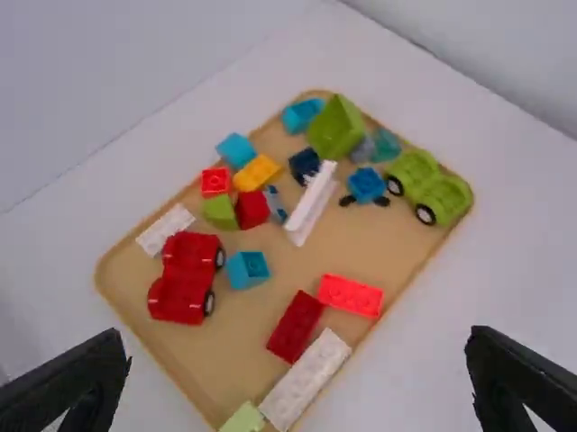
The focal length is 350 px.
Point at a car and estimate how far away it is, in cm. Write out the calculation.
Pixel: (445, 198)
Opposite edges: (422, 222), (463, 181)
Apparent span = √((463 − 422)² + (222 − 181)²) = 58 px
Real span ≈ 6.6 cm
Depth = focal length × real span ÷ apparent span = 350 × 6.6 ÷ 58 = 39.8 cm
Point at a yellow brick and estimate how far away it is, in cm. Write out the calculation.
Pixel: (261, 170)
Opposite edges: (238, 189), (273, 160)
Apparent span = √((273 − 238)² + (189 − 160)²) = 45 px
Real span ≈ 5.4 cm
Depth = focal length × real span ÷ apparent span = 350 × 5.4 ÷ 45 = 42.0 cm
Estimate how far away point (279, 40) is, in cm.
55.4
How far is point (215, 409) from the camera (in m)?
0.324
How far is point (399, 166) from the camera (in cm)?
41.4
